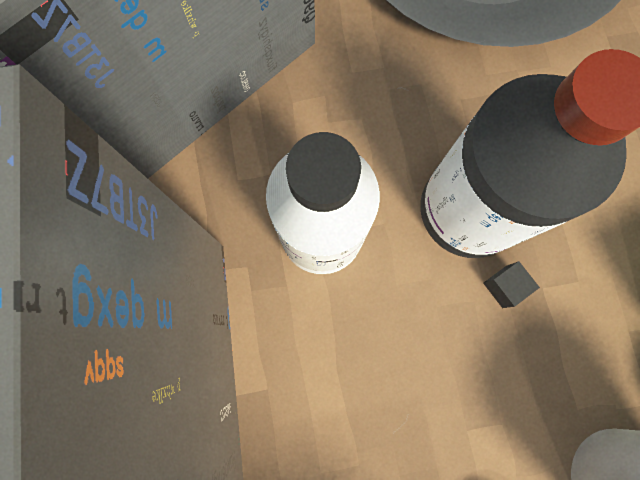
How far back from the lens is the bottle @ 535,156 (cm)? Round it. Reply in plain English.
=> The z-distance from the camera to the bottle @ 535,156 is 19 cm.
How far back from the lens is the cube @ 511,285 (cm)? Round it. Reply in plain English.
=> The z-distance from the camera to the cube @ 511,285 is 29 cm.
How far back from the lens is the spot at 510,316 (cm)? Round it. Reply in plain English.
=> The z-distance from the camera to the spot at 510,316 is 30 cm.
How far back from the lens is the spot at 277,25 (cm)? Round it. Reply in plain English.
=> The z-distance from the camera to the spot at 277,25 is 29 cm.
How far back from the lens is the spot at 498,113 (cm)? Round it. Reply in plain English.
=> The z-distance from the camera to the spot at 498,113 is 20 cm.
